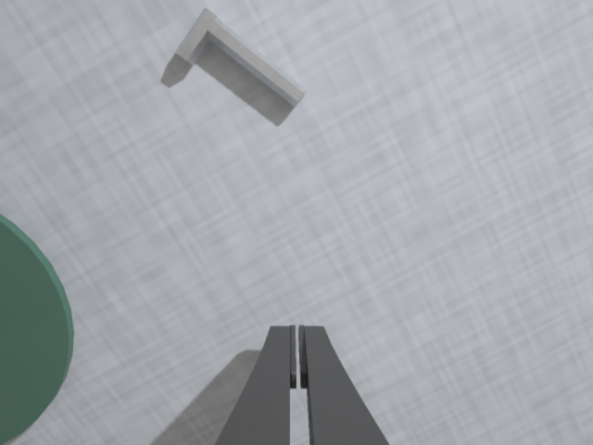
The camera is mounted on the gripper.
Is the hex key near (238, 52) nearer to the camera than the spot at (197, 385), or the other way round? Answer: The hex key near (238, 52)
Depth to the spot at (503, 233), please. Answer: ~149 mm
The spot at (445, 118): more than 80 mm from the lens or not? Answer: Yep
Is the spot at (439, 61) nearer the camera than the spot at (357, 365), or is it the reverse? Answer: The spot at (439, 61)
Is the spot at (533, 71) out past 57 mm from the camera? Answer: Yep
How far off is the spot at (450, 267) from whoever took this picture? Answer: ~150 mm
